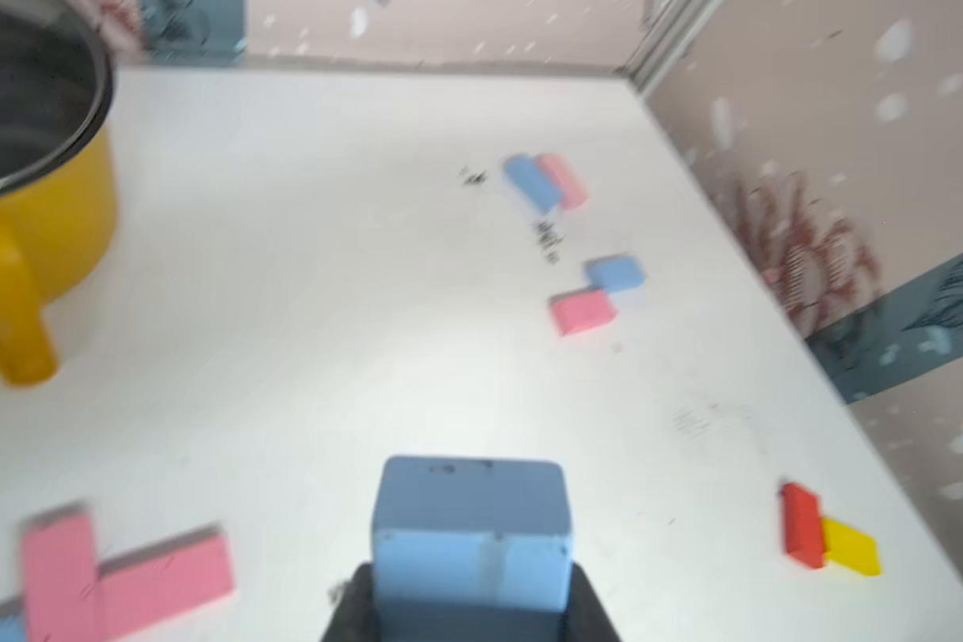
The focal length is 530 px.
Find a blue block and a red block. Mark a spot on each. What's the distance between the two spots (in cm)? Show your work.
Blue block: at (471, 519), depth: about 7.6 cm
Red block: at (803, 509), depth: about 47.5 cm
Gap in the image plane: about 33.9 cm
Depth gap = 47.5 - 7.6 = 39.9 cm
Total distance = sqrt(gap in the image plane^2 + depth gap^2) = sqrt(33.9^2 + 39.9^2) = 52.4 cm
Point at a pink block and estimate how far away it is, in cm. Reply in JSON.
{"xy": [160, 588], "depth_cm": 27.7}
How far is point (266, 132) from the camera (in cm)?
46.7
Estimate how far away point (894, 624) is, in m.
0.470
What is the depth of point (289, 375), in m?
0.371
